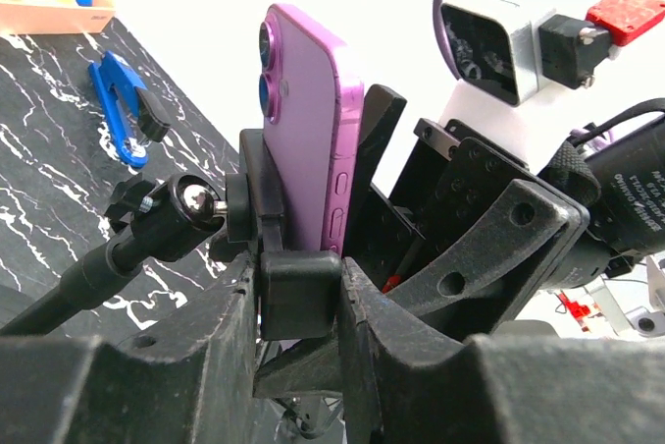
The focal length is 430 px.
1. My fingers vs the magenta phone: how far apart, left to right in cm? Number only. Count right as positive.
0.4
